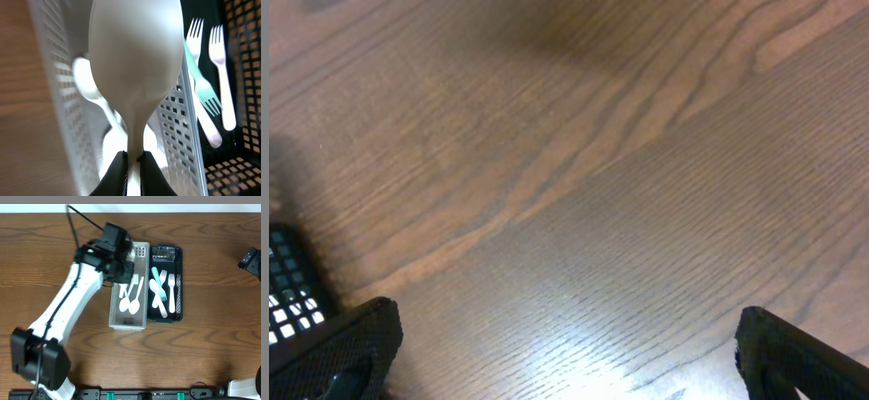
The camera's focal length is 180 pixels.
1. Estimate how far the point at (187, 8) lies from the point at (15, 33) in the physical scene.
0.237 m
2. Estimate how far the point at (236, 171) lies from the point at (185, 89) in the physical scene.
0.165 m
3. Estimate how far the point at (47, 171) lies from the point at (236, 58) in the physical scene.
0.316 m
